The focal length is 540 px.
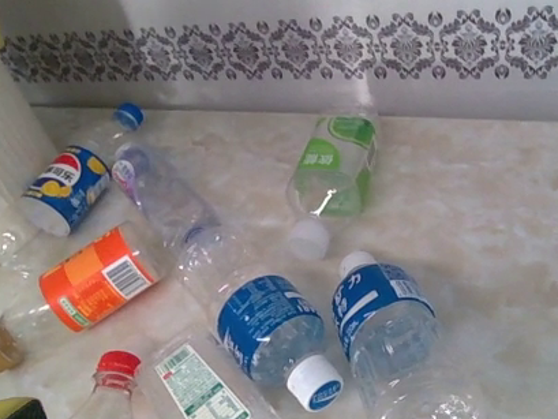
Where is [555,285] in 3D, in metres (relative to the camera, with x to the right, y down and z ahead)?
(0.200, 0.055, 0.374)

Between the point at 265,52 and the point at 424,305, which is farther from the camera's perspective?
the point at 265,52

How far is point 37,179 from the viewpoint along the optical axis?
54.8cm

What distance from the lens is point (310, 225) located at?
16.71 inches

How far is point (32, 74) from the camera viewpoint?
76.7 cm

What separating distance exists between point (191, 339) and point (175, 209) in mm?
161

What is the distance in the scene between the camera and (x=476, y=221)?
0.435 metres

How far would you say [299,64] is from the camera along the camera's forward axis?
22.99 inches

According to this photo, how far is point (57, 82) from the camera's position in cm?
76.1

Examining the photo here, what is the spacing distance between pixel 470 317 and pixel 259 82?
36.7 centimetres

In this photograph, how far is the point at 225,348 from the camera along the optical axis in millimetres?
370

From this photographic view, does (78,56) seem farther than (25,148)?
Yes

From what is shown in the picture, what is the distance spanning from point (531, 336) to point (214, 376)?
213mm

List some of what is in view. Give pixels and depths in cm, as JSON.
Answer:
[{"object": "Pepsi-labelled bottle", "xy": [64, 187], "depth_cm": 54.2}]

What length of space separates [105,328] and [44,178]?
0.580ft

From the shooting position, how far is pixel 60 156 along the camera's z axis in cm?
56.8

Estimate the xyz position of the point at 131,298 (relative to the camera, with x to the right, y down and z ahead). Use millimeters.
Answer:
(-123, 74, 455)
